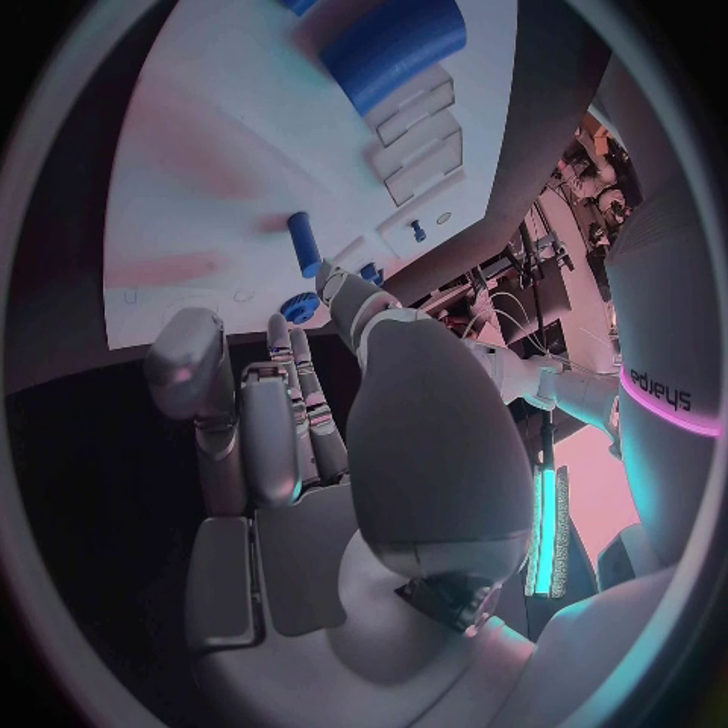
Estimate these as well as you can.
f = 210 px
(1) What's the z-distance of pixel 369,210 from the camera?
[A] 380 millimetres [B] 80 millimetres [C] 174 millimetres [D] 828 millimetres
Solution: [C]
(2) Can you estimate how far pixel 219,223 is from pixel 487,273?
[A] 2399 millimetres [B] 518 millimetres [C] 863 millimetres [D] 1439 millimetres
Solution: [D]
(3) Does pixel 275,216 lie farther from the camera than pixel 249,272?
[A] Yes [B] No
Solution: [B]
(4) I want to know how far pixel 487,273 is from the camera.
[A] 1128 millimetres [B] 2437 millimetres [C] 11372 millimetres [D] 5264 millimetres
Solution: [A]
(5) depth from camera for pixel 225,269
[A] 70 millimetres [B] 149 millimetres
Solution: [B]
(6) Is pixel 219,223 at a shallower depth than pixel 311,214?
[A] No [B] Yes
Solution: [B]
